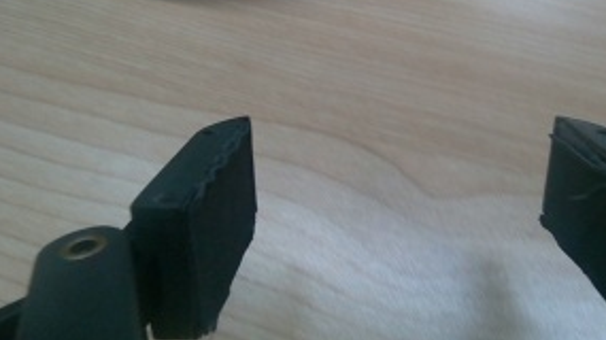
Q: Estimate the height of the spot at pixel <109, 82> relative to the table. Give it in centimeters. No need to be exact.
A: 0cm.
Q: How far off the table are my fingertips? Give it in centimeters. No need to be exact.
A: 3cm.
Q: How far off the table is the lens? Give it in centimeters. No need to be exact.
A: 13cm.
